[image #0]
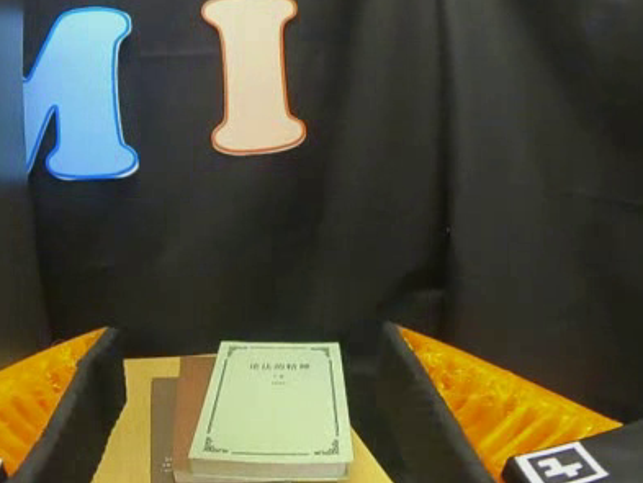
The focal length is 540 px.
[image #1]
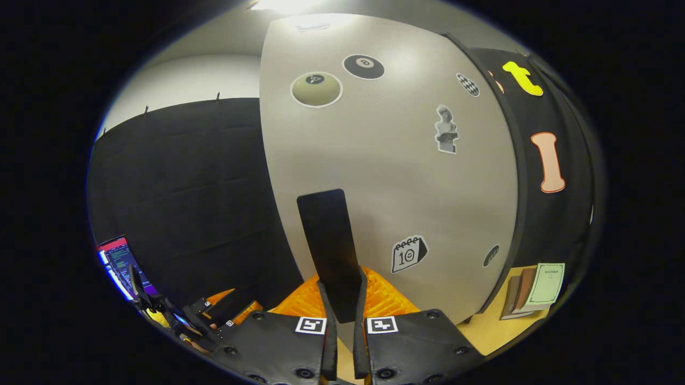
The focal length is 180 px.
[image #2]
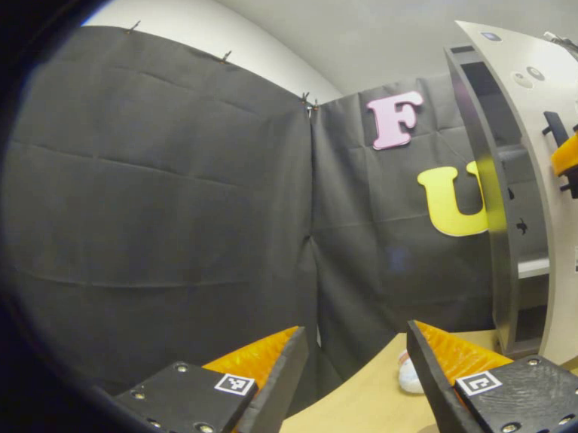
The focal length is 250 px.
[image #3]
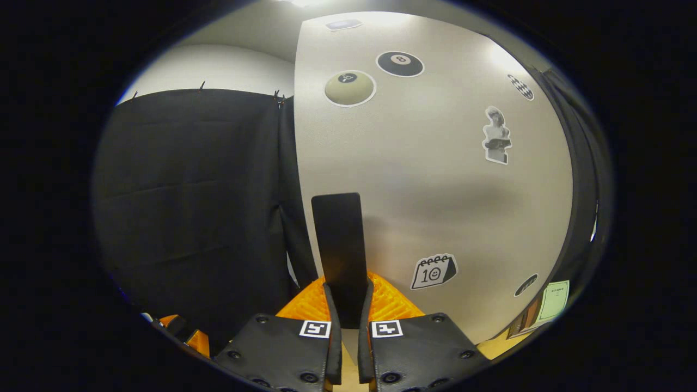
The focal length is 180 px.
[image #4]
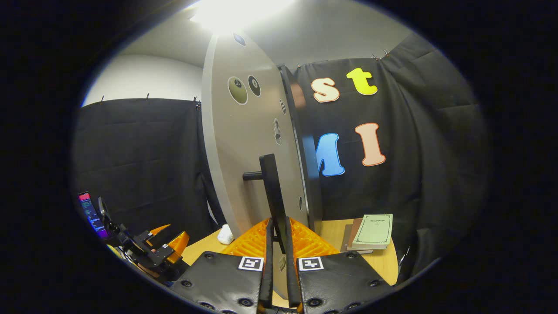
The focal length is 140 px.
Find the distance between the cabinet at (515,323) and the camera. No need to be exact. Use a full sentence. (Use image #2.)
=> The photo places the cabinet at (515,323) at a depth of 27cm.
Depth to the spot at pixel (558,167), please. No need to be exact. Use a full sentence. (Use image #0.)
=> In camera coordinates, the spot at pixel (558,167) has a depth of 73cm.
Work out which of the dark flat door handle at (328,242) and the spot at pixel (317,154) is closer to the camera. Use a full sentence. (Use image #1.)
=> Looking at the dark flat door handle at (328,242) and the spot at pixel (317,154), what sits nearer the lens is the dark flat door handle at (328,242).
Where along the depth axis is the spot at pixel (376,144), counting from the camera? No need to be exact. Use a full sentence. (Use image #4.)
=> The spot at pixel (376,144) has a depth from the camera of 70cm.
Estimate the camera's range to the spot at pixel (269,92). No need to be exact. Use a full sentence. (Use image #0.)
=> The z-distance from the camera to the spot at pixel (269,92) is 79cm.
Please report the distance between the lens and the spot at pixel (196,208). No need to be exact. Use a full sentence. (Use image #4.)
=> From the lens, the spot at pixel (196,208) is about 84cm away.
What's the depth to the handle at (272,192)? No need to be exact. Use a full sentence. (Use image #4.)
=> From where the picture was taken, the handle at (272,192) is about 11cm away.
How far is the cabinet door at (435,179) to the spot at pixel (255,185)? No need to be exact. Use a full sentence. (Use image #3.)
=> The cabinet door at (435,179) and the spot at pixel (255,185) sit about 47cm from each other.
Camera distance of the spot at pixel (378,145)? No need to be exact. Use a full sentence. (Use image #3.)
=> The scene depth at the spot at pixel (378,145) is 13cm.
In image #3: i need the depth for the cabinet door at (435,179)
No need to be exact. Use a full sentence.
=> From the look of it, the cabinet door at (435,179) is 12cm from the camera.
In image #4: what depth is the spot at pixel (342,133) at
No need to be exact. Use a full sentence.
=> The distance between the lens and the spot at pixel (342,133) is 79cm.
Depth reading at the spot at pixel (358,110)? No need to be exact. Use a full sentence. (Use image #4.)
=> The spot at pixel (358,110) lies at roughly 73cm from the camera.
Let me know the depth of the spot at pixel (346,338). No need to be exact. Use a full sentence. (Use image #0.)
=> From the lens, the spot at pixel (346,338) is about 94cm away.
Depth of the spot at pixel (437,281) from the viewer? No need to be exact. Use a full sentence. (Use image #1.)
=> Seen from the camera, the spot at pixel (437,281) lies at a depth of 17cm.
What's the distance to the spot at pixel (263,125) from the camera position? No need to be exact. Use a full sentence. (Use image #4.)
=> Relative to the camera, the spot at pixel (263,125) sits at a depth of 20cm.
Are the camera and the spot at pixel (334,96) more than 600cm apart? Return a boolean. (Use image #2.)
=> false
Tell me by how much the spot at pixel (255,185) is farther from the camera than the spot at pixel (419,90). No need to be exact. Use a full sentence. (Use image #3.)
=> The range offset of the spot at pixel (255,185) beyond the spot at pixel (419,90) is 33cm.
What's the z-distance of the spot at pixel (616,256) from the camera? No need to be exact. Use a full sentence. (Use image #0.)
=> The z-distance from the camera to the spot at pixel (616,256) is 69cm.
